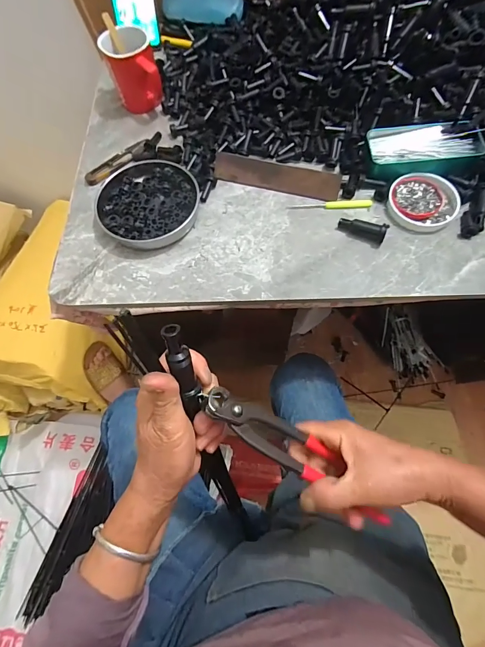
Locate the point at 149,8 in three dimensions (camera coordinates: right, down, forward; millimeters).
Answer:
(-171, -579, 624)

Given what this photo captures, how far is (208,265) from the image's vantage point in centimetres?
45.2

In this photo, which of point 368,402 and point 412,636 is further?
point 368,402

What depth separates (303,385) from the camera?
59.4cm

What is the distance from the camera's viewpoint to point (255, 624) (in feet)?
0.917

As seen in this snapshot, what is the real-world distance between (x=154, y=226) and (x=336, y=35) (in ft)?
1.440

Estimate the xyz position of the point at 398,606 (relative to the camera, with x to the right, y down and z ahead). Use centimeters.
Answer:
(17.1, 31.0, 37.2)

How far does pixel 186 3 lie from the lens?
64.4 cm

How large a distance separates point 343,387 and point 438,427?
314 mm

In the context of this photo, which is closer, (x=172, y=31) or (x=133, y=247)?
(x=133, y=247)

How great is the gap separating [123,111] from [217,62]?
181mm

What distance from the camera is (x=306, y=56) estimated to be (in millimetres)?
537

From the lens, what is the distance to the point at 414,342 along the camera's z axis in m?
1.163

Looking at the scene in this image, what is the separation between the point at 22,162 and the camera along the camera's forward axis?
1.505m

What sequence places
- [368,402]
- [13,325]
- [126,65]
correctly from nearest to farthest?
[126,65]
[13,325]
[368,402]

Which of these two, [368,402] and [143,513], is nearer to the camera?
[143,513]

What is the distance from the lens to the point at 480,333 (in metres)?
1.077

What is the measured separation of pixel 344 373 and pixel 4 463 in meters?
1.221

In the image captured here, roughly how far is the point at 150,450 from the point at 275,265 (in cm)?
27.9

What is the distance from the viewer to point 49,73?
142.2 cm

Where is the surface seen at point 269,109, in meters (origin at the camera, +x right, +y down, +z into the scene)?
(0.043, -0.341, 0.540)

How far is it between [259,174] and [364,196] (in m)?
0.154

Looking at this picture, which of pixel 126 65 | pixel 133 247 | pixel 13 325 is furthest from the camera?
pixel 13 325
